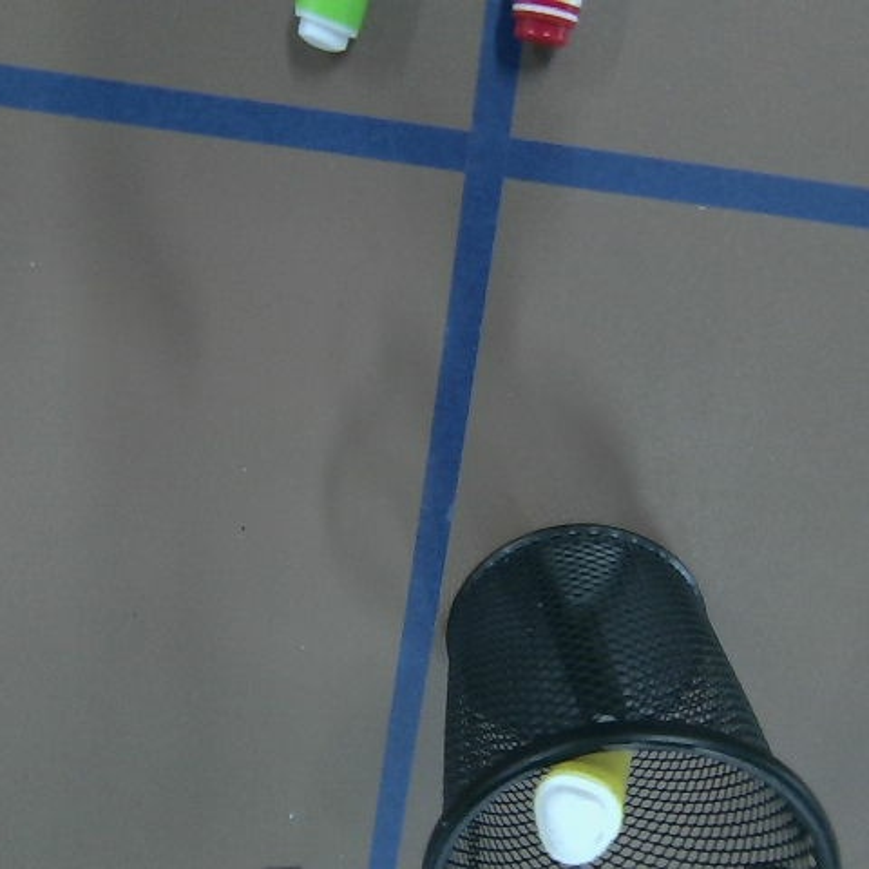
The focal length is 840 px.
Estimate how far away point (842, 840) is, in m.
0.298
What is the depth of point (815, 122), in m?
0.212
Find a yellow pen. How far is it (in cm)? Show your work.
Location: (578, 811)
Edges: (533, 800), (623, 810)
Span in the image = sqrt((623 - 533)^2 + (810 - 800)^2) = 91 px
True span: about 1.7 cm
Distance from the camera = focal length * true span / span in the image = 840 * 1.7 / 91 = 15.7 cm
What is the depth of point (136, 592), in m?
0.262
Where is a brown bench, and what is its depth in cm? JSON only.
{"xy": [138, 453], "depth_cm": 24.5}
